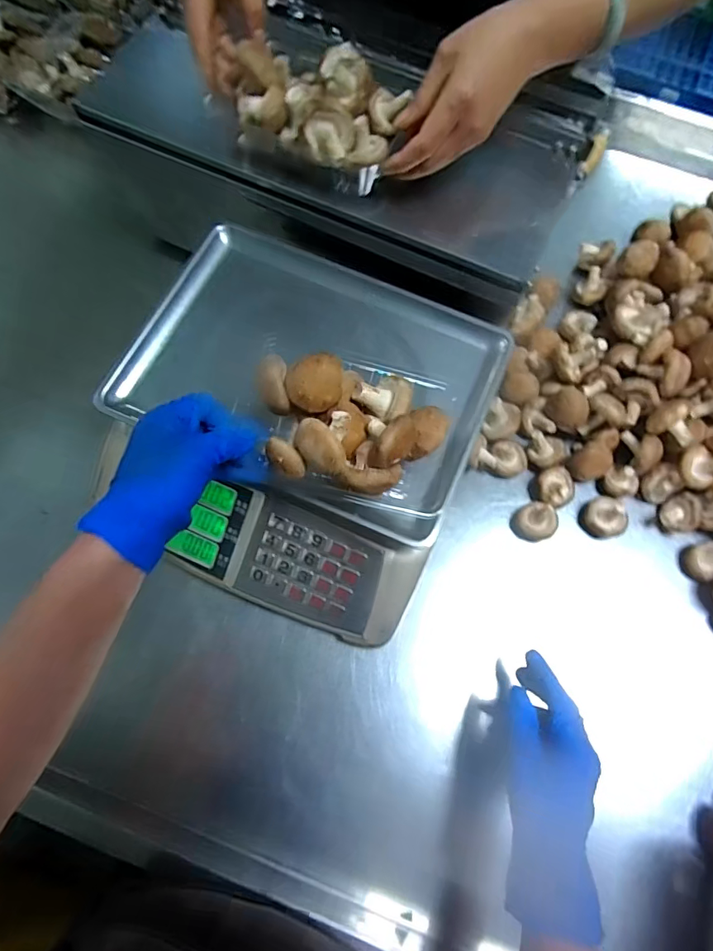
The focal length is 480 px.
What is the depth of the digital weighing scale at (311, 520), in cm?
48.3
